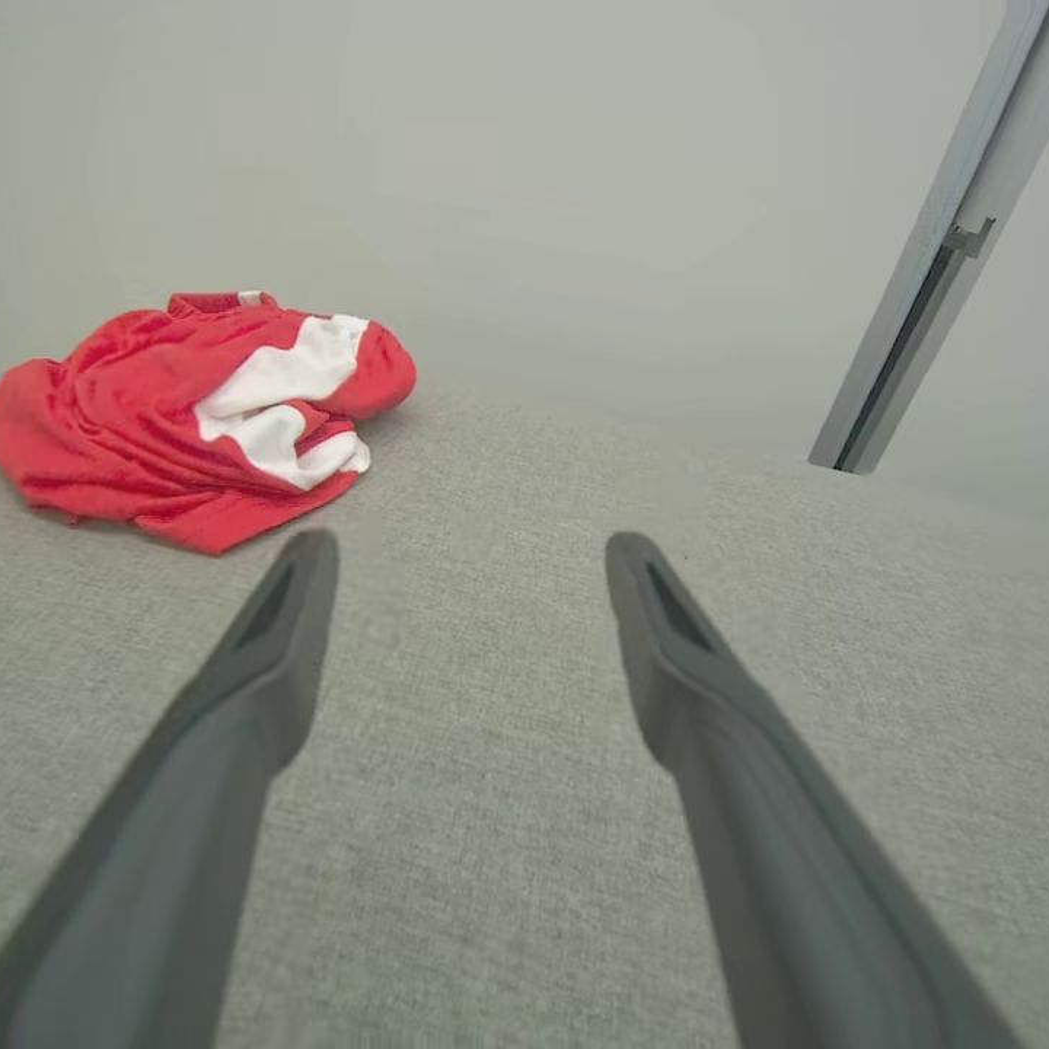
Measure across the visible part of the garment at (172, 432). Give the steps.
Real size ≈ 19.3 cm
Edges: (28, 502), (387, 330)
Size in pixels = √((387 − 28)² + (502 − 330)²) = 398 px
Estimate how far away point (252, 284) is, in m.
0.756
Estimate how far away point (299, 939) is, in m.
0.166
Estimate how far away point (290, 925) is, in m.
0.168
